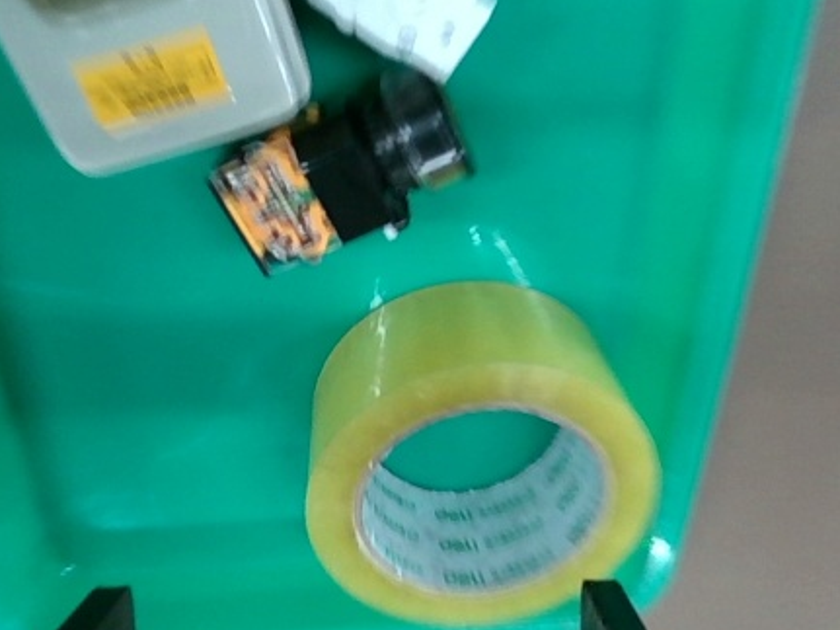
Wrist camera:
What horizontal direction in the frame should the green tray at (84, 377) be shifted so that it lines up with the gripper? Right.
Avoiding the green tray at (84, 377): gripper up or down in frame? Down.
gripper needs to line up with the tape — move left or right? Right.
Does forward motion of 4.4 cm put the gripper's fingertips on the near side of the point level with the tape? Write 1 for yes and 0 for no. 1
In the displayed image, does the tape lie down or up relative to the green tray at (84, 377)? Down.
